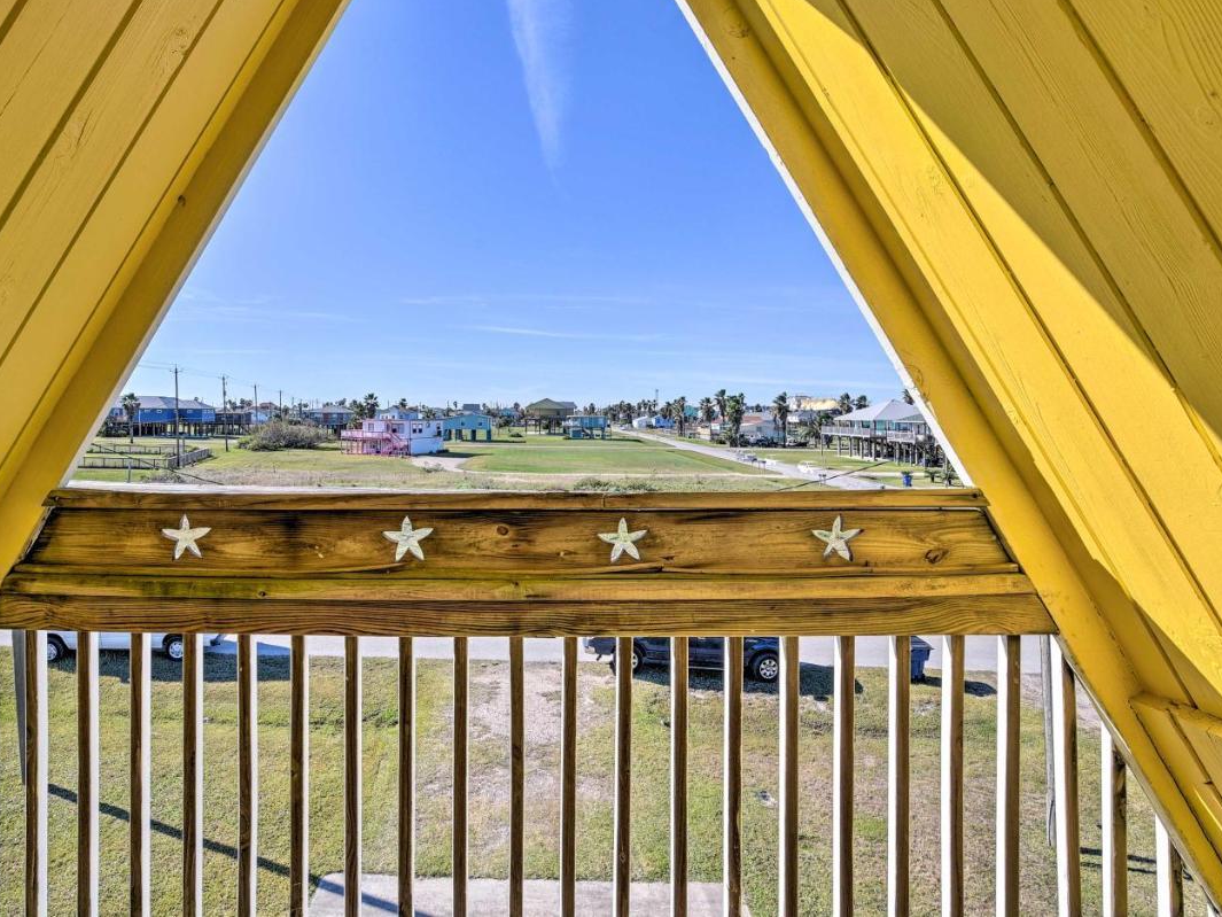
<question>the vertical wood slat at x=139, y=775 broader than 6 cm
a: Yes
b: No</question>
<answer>b</answer>
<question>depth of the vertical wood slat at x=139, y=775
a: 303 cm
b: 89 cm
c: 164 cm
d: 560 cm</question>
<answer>c</answer>
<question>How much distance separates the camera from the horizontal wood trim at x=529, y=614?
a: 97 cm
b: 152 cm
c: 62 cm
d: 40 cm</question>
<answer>b</answer>
